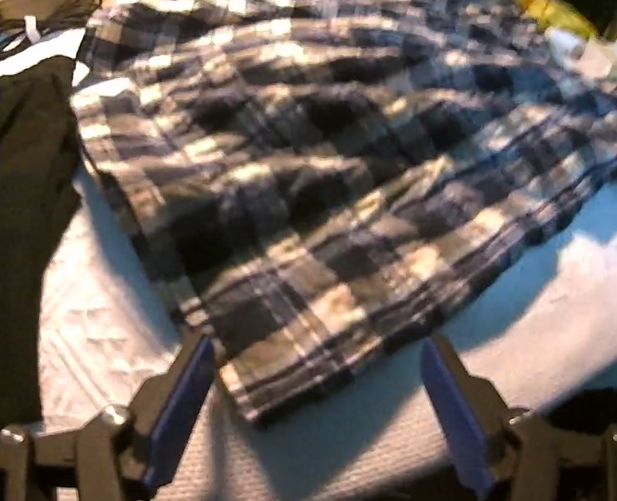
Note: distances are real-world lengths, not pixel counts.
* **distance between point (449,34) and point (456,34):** 0.9cm
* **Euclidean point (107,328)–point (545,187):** 22.6cm
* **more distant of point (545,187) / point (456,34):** point (456,34)
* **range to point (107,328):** 13.1cm
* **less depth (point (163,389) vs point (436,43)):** point (163,389)
